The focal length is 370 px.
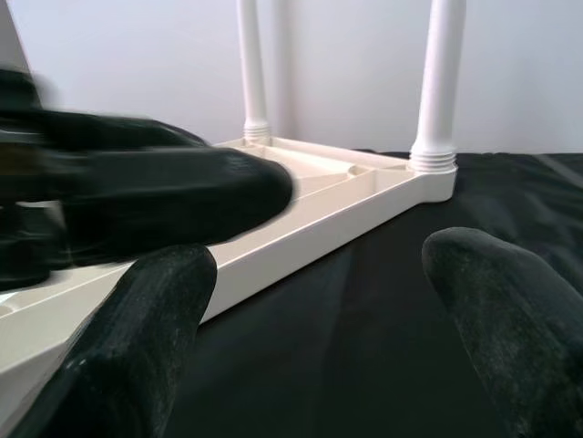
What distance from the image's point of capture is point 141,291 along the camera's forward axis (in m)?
0.070

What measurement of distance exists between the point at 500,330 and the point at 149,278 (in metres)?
0.068

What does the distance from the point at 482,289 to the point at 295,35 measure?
0.571 meters

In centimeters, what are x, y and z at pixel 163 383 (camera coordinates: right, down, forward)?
(-2.4, 3.1, 6.8)

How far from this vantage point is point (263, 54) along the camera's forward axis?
1.937 ft

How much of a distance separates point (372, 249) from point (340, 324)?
0.101m

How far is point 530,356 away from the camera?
61mm

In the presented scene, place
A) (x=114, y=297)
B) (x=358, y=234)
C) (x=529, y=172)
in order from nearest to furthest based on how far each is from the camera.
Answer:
1. (x=114, y=297)
2. (x=358, y=234)
3. (x=529, y=172)

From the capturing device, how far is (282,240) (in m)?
0.282

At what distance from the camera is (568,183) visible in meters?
0.431

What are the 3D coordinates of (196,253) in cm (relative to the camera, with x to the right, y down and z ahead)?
(-2.3, 0.9, 9.1)

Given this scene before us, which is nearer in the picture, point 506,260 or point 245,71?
point 506,260

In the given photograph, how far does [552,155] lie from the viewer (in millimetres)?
481

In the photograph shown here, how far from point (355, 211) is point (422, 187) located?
103 mm

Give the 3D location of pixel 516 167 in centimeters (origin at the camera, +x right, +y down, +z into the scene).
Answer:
(30.1, -6.3, 49.3)

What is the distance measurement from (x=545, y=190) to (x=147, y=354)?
47.6 cm

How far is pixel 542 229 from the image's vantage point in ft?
1.083

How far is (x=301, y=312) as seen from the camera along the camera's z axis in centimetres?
25.4

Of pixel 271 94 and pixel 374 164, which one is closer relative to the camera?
pixel 374 164

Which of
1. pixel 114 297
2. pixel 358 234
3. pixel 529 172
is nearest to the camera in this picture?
pixel 114 297

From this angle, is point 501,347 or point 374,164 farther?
point 374,164

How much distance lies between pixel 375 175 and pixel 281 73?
282 mm

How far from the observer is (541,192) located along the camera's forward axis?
1.348 ft
